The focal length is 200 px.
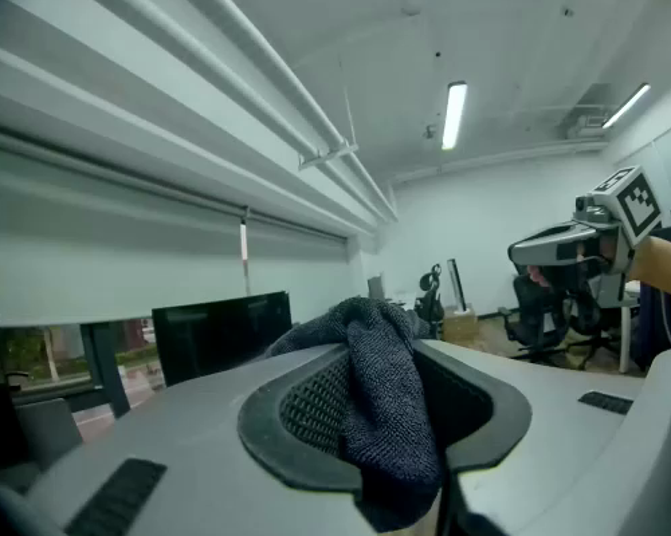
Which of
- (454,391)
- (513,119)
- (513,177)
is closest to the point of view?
(454,391)

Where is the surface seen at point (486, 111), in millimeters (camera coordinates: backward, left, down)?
(-1955, -2177, -2339)

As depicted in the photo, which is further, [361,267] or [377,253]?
[377,253]

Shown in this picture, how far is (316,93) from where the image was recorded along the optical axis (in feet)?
6.042

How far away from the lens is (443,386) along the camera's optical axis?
0.077m

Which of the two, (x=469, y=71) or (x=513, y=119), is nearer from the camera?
(x=469, y=71)

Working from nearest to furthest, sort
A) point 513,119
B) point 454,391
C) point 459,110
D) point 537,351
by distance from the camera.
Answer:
point 454,391 < point 537,351 < point 459,110 < point 513,119

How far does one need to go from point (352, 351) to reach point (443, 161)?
3.942 meters

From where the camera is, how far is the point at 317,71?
1.557 m

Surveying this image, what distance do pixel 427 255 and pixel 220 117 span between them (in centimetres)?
341.9

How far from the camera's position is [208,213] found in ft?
3.768

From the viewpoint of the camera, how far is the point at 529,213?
2.495 metres

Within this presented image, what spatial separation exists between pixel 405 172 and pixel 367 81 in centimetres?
183.3

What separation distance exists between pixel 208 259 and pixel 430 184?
361.9 centimetres

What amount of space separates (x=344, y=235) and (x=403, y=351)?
2.755m

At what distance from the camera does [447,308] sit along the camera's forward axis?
9.981 feet

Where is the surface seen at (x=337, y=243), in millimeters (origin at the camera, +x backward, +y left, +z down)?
(-2769, -23, -337)

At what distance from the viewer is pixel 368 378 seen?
0.093 metres

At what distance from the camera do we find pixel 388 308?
0.106m

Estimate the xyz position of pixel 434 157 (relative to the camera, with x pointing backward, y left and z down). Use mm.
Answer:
(-3036, -1735, -2006)

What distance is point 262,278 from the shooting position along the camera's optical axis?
4.902 ft

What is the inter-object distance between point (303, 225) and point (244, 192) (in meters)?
0.918
